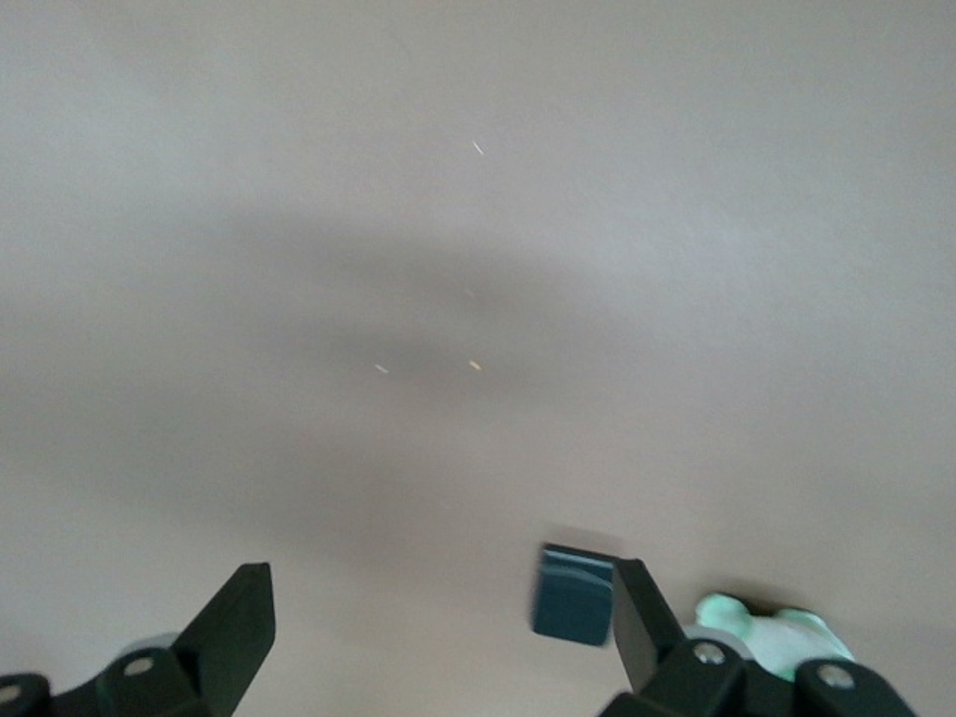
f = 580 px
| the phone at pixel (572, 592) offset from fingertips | 9.5 centimetres right, 18.6 centimetres down, 32.9 centimetres forward |
